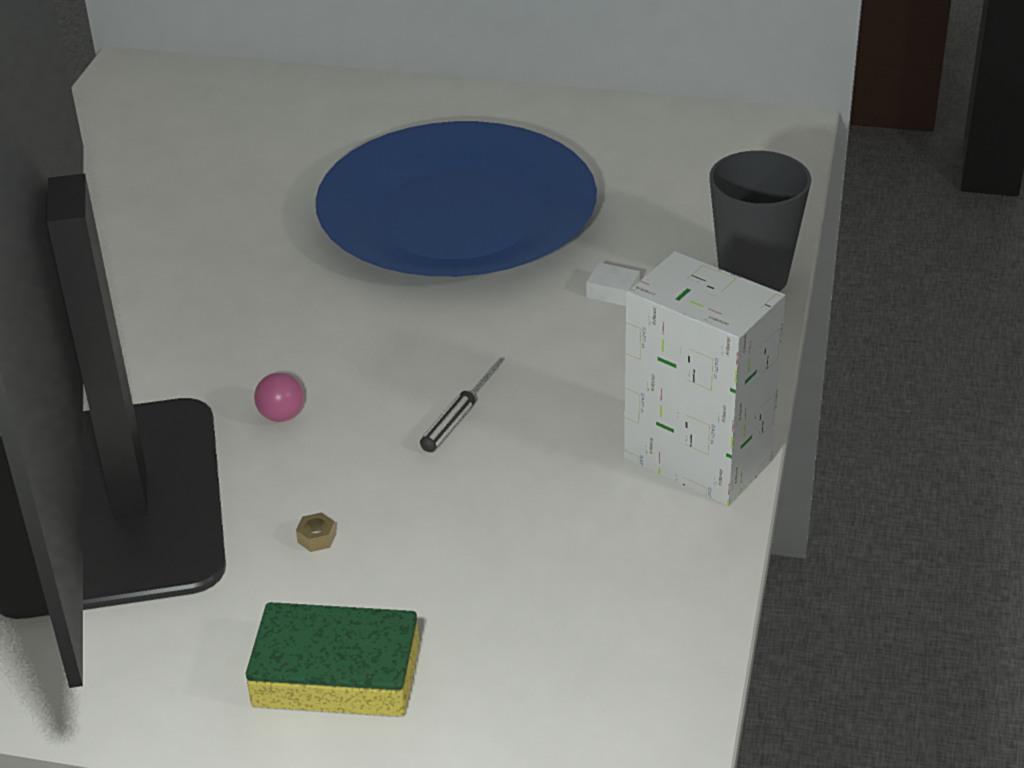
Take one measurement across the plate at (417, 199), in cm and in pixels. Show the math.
Physical size: about 25.8 cm
Edge pixels: (316, 199), (596, 199)
Size in the image = 596 - 316 = 280 px
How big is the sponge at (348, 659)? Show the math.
Physical size: about 11.0 cm
Edge pixels: (251, 653), (414, 664)
Size in the image = sqrt((414 - 251)^2 + (664 - 653)^2) = 163 px
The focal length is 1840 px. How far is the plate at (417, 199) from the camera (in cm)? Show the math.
Distance from the camera = focal length * physical size / size in the image = 1840 * 25.8 / 280 = 169.5 cm
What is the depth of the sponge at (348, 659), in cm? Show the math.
Distance from the camera = focal length * physical size / size in the image = 1840 * 11.0 / 163 = 124.2 cm
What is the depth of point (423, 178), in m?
1.753
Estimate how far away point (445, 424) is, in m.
1.457
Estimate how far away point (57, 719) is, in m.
1.250
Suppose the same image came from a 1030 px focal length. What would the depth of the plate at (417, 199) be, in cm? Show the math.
Distance from the camera = focal length * physical size / size in the image = 1030 * 25.8 / 280 = 94.9 cm
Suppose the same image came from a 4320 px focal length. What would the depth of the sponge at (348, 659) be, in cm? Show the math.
Distance from the camera = focal length * physical size / size in the image = 4320 * 11.0 / 163 = 291.5 cm
